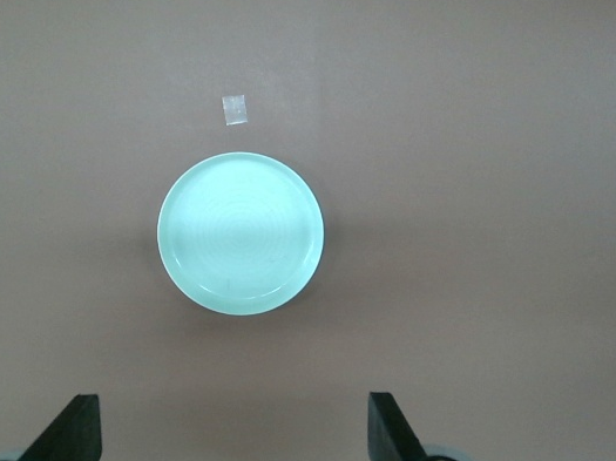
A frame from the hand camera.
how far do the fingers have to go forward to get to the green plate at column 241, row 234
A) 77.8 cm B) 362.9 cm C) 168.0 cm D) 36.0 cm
D
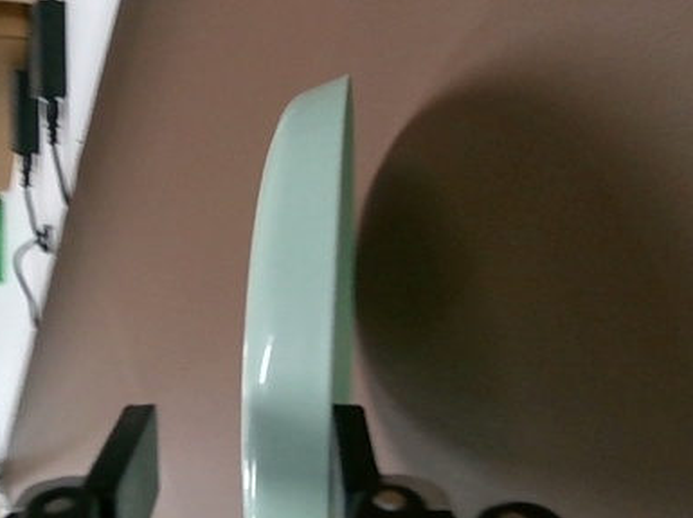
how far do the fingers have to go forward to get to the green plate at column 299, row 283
1.3 cm
